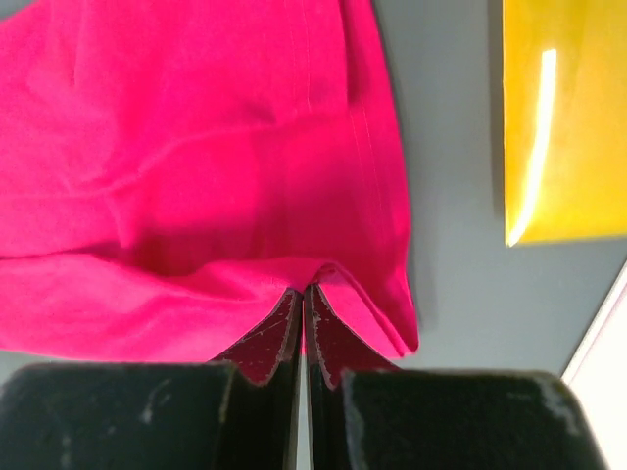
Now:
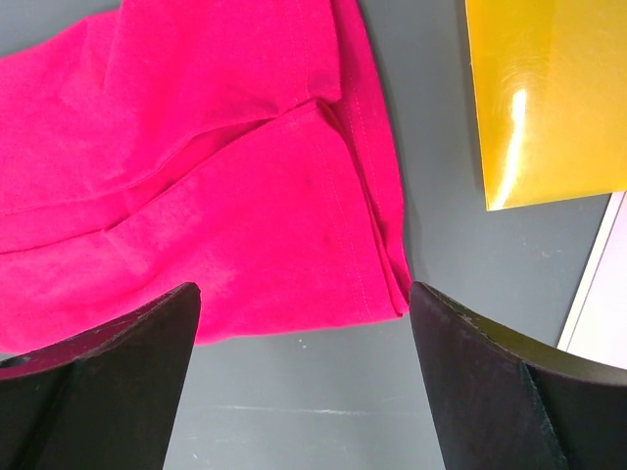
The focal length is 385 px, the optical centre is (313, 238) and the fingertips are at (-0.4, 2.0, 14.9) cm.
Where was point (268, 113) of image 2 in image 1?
[264, 123]
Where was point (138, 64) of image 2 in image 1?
[113, 57]
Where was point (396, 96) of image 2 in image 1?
[409, 109]
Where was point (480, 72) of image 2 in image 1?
[511, 94]
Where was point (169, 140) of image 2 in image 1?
[153, 145]
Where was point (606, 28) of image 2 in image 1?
out of view
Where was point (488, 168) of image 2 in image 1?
[510, 195]
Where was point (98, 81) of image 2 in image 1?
[67, 72]
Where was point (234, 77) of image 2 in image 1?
[225, 78]
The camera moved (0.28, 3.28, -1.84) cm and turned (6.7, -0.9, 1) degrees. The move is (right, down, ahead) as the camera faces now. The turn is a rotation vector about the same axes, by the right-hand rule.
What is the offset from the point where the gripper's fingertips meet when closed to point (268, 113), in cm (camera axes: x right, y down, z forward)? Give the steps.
In image 1: (264, 123)
Lens distortion: small
With the camera's turn undone = (264, 123) rotated by (-6.7, 0.9, -1) degrees = (270, 172)
Shift in y = 172 − 113 = 59 px
Pixels from centre = 172 − 238 = -66 px
Depth = (focal length × move down − pixels from centre × move ahead) ÷ shift = (385 × 3.28 − (-66) × (-1.84)) ÷ 59 = (1262.8 − 121.44) ÷ 59 = 1141.36 ÷ 59 = 19.3 cm
Right of the camera = (x − centre x) × depth ÷ focal length = (268 − 313) × 19.3 ÷ 385 = -2.3 cm
Down from the camera = (y − centre y) × depth ÷ focal length = (113 − 238) × 19.3 ÷ 385 = -6.3 cm
Offset = (right, down, depth) − fingertips = (-2.3, -6.3, 19.3) − (-0.4, 2.0, 14.9) = (-1.9, -8.3, 4.4) cm
Between the fingers? no
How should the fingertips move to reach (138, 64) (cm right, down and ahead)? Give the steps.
In image 1: (113, 57)
Lens distortion: small
With the camera's turn undone = (113, 57) rotated by (-6.7, 0.9, -1) degrees = (127, 114)
Shift in y = 114 − 64 = 50 px
Pixels from centre = 114 − 238 = -124 px
Depth = (focal length × move down − pixels from centre × move ahead) ÷ shift = (385 × 3.28 − (-124) × (-1.84)) ÷ 50 = (1262.8 − 228.16) ÷ 50 = 1034.64 ÷ 50 = 20.7 cm
Right of the camera ≈ -9.5 cm
Down from the camera ≈ -9.4 cm
Offset = (right, down, depth) − fingertips = (-9.5, -9.4, 20.7) − (-0.4, 2.0, 14.9) = (-9.1, -11.4, 5.8) cm
Between the fingers? no
